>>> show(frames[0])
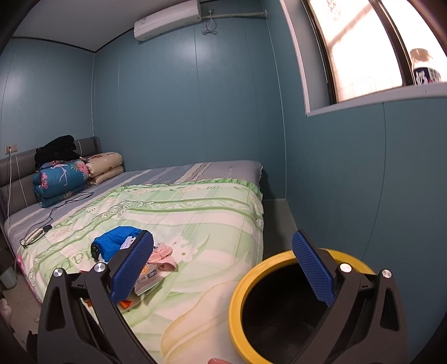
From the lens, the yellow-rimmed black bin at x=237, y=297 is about 0.23 meters away.
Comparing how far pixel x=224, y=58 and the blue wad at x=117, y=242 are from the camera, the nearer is the blue wad at x=117, y=242.
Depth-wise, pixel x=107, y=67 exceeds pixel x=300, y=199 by 0.56 meters.
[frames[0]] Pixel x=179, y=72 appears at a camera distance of 1.67 meters.
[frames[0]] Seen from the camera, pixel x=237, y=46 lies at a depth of 1.47 meters.
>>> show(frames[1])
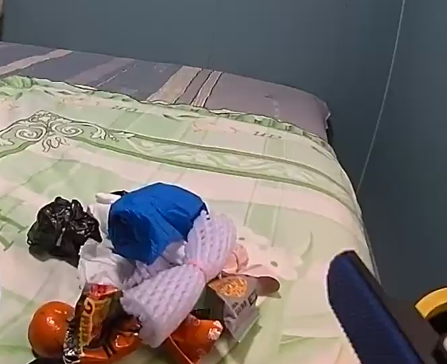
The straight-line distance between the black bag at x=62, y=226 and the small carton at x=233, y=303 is 0.20 meters.
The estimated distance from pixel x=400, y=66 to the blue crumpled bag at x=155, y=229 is 1.65 meters.
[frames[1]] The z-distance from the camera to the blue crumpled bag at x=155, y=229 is 0.36 meters.
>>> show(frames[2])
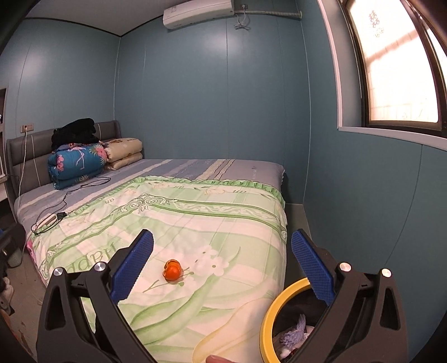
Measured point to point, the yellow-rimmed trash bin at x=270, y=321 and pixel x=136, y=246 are 0.27 meters apart.
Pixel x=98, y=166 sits 1.42 meters from the camera.
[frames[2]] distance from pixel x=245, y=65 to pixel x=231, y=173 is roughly 1.21 meters
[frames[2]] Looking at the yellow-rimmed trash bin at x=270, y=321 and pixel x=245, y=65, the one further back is pixel x=245, y=65.
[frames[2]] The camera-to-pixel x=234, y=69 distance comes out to 1.57 meters.
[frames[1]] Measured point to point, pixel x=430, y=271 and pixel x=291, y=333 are 0.83 meters apart.
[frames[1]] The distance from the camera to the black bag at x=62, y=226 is 0.42 meters.
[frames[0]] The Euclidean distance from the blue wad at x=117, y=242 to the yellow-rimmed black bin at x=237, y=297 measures 0.28 meters.
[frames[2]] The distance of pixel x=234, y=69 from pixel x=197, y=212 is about 1.62 meters.
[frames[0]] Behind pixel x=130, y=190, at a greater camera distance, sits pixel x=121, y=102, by 0.87 meters.
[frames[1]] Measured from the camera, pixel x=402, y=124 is 1.54 meters away.
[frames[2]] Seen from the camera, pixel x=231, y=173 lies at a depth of 1.33 meters.
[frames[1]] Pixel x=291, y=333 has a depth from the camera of 0.39 meters.
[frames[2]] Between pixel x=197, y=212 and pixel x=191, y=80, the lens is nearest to pixel x=197, y=212.
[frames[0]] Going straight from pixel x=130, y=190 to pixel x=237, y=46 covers 1.79 meters.
